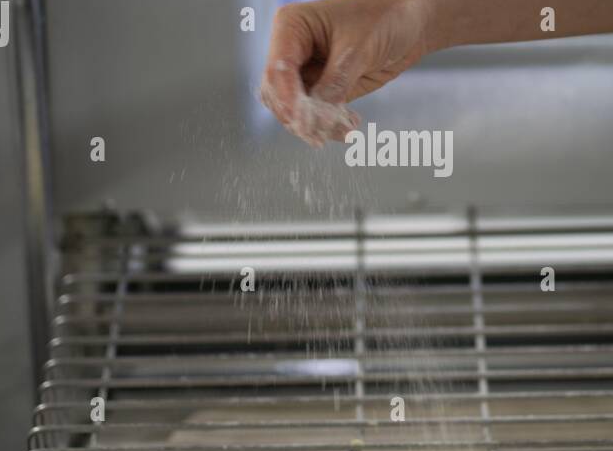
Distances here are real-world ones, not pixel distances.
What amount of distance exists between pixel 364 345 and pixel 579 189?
0.23 meters

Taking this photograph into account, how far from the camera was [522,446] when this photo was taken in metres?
0.88

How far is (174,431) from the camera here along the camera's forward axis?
1.01 meters

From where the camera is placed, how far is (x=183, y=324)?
1.01 metres

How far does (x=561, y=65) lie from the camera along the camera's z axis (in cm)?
106

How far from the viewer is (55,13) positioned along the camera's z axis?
100 centimetres

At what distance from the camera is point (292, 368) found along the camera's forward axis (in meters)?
1.02

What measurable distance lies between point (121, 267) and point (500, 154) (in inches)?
13.5

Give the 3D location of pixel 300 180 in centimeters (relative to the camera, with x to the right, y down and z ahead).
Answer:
(0, -4, 93)

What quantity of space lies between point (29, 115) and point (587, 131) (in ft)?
1.56

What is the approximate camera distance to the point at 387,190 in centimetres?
103

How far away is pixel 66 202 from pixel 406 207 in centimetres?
29

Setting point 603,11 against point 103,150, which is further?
point 103,150

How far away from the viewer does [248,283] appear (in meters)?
1.02

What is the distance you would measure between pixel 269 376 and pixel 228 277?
0.35 feet

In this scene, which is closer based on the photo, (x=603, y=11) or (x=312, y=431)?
(x=603, y=11)

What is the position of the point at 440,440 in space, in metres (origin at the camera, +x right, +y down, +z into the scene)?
(0.10, 0.17, 0.92)

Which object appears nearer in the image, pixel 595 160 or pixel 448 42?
pixel 448 42

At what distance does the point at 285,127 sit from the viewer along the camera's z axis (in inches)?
31.6

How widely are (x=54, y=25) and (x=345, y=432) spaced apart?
42cm

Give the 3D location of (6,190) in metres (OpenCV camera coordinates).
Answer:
(-0.25, -0.03, 1.00)
